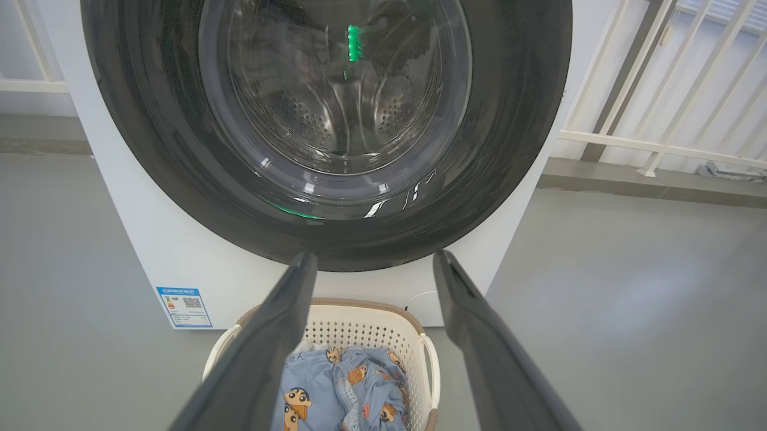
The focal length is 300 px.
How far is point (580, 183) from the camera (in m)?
1.274
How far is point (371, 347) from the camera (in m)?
0.524
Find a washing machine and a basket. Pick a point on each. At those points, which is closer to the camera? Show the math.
Washing machine: pixel (326, 127), depth ~ 40.5 cm
Basket: pixel (347, 322), depth ~ 50.6 cm
Comparison: 40.5 < 50.6
Answer: washing machine
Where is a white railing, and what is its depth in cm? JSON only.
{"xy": [693, 118], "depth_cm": 123.3}
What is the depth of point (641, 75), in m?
1.180
